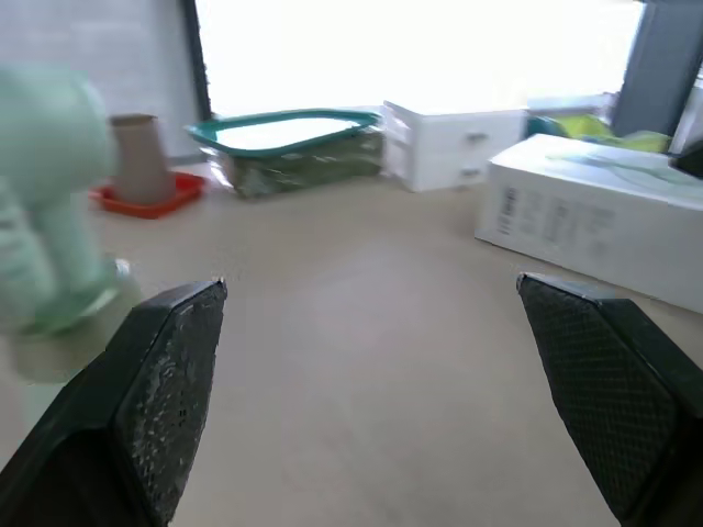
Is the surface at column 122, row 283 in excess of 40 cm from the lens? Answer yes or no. No
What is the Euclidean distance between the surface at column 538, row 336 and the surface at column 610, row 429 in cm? 2.7 cm
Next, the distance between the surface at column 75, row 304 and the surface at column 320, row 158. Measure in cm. 39.9 cm
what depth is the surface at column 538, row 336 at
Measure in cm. 9.5 cm
